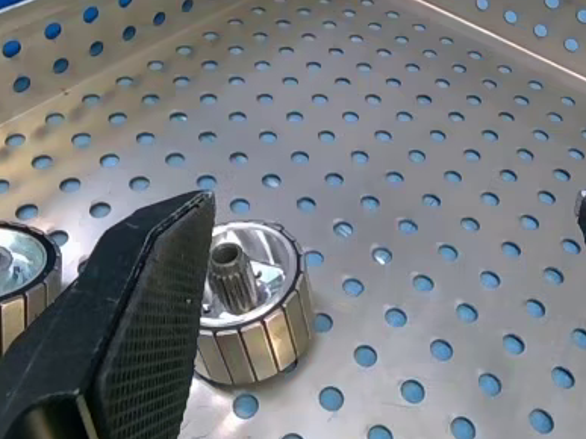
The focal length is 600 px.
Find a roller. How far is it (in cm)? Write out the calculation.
Position in the image: (247, 297)
Edges: (252, 383), (264, 223)
Apparent span = √((264 - 252)² + (383 - 223)²) = 160 px
True span ≈ 3.8 cm
Distance from the camera = focal length · true span / apparent span = 600 · 3.8 / 160 = 14.2 cm
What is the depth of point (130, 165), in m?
0.195
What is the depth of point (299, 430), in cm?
14.1
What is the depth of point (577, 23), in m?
0.255
